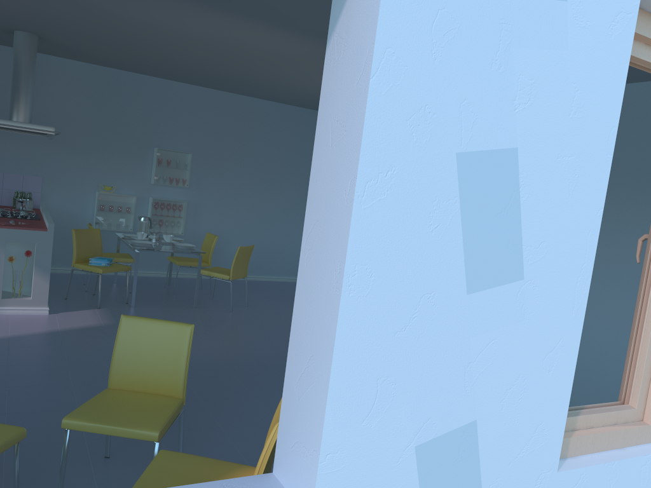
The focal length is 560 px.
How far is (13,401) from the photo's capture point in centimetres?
315

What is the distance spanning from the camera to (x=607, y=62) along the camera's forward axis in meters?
1.39

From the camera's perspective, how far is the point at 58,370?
3689mm

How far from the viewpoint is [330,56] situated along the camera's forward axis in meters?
1.22

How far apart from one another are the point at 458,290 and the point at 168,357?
1.71m

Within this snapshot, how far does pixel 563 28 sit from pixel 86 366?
359 cm

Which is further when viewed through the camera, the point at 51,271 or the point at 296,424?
the point at 51,271

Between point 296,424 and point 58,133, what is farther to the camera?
point 58,133

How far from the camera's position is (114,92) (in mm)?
6770

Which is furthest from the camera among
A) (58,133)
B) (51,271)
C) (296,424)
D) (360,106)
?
(51,271)

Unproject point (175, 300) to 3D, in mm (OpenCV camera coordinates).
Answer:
(-1634, 611, 6127)

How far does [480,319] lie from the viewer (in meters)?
1.31

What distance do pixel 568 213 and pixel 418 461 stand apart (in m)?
0.70

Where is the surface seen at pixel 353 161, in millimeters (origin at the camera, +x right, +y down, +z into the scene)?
(55, -162, 1112)

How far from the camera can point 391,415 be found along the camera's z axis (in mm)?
1226

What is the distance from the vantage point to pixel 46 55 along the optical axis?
20.9ft

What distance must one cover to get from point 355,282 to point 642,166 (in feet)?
12.4

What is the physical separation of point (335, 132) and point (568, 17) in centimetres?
63

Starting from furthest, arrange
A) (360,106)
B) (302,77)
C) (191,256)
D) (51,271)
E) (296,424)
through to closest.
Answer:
(191,256) > (51,271) > (302,77) > (296,424) > (360,106)

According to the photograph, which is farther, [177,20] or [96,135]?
[96,135]

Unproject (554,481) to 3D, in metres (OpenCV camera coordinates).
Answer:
(0.62, 0.65, 1.53)

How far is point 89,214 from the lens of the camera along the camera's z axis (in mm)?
6830

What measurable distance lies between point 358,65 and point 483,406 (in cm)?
84
